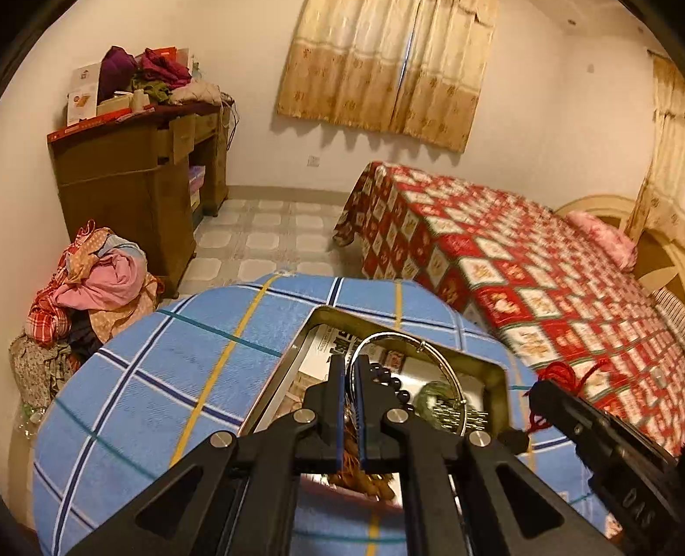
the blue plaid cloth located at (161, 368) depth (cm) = 19.4
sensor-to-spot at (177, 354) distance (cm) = 21.1
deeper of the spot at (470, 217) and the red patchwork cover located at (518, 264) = spot at (470, 217)
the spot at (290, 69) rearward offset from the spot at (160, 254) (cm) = 48.8
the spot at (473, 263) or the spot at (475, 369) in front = spot at (475, 369)
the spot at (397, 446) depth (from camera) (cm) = 6.5
